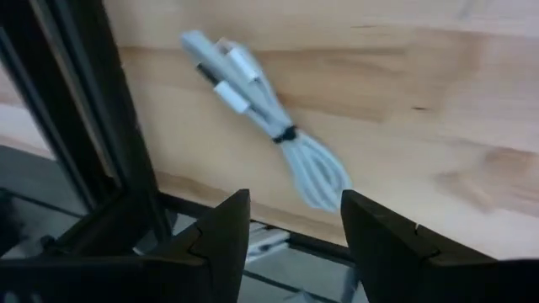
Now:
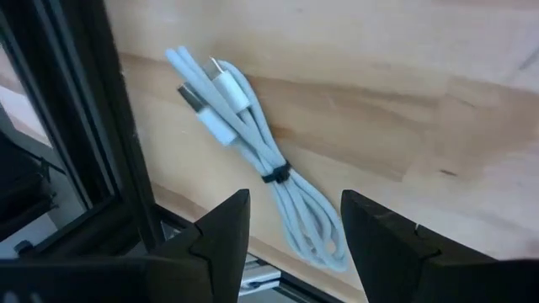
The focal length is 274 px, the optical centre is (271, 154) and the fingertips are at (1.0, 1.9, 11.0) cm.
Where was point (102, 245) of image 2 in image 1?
[115, 235]
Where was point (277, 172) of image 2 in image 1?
[285, 132]
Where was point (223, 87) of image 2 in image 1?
[234, 63]
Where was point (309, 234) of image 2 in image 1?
[320, 184]
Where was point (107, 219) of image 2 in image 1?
[115, 211]
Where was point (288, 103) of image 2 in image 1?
[286, 71]
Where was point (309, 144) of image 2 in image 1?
[307, 104]
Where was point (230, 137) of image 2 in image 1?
[244, 106]
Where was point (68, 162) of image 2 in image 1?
[68, 161]
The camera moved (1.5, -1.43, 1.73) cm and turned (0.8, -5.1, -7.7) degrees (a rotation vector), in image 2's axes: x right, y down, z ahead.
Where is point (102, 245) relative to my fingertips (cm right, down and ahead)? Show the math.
Match in image 1: (115, 235)
Lens distortion: small
Corrected for the turn = (115, 235) rotated by (-0.8, 5.1, 7.7) degrees = (136, 216)
Disparity in x = 136 - 102 = 34 px
Pixels from centre = 136 - 271 = -135 px
Depth = (focal length * move right - pixels from centre * move ahead) / disparity = (274 * 1.5 - (-135) * 1.73) / 34 = (411 - (-233.55)) / 34 = 644.55 / 34 = 19.0 cm
Right of the camera: about -11.9 cm
Down from the camera: about 6.4 cm
Offset = (right, down, depth) - fingertips = (-11.9, 6.4, 19.0) - (1.0, 1.9, 11.0) = (-12.9, 4.5, 8.0) cm
Between the fingers? no
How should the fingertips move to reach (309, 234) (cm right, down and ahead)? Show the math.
Match in image 1: (320, 184)
Lens distortion: small
Corrected for the turn = (320, 184) rotated by (-0.8, 5.1, 7.7) degrees = (341, 197)
Disparity in y = 197 - 234 = -37 px
Pixels from centre = 197 - 154 = 43 px
Depth = (focal length * move down - pixels from centre * move ahead) / disparity = (274 * (-1.43) - 43 * 1.73) / (-37) = (-391.82 - 74.39) / (-37) = -466.21 / (-37) = 12.6 cm
Right of the camera = (x - centre x) * depth / focal length = (309 - 271) * 12.6 / 274 = 1.7 cm
Down from the camera = (y - centre y) * depth / focal length = (234 - 154) * 12.6 / 274 = 3.7 cm
Offset = (right, down, depth) - fingertips = (1.7, 3.7, 12.6) - (1.0, 1.9, 11.0) = (0.7, 1.8, 1.6) cm
Between the fingers? no
